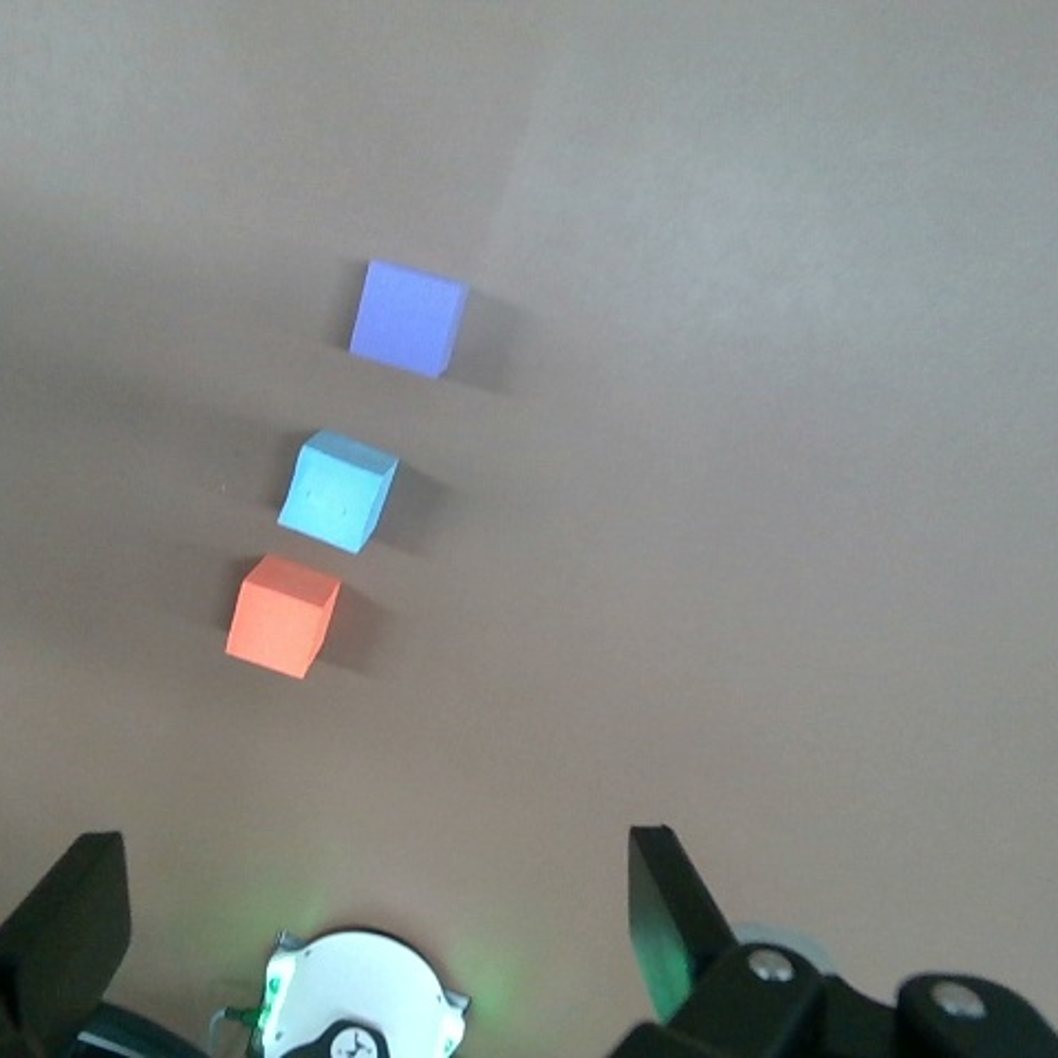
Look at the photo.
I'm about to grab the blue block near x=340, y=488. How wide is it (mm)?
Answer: 67
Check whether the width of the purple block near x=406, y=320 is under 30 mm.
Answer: no
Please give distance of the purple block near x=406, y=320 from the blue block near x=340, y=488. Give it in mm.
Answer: 122
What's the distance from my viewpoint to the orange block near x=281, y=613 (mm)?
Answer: 623
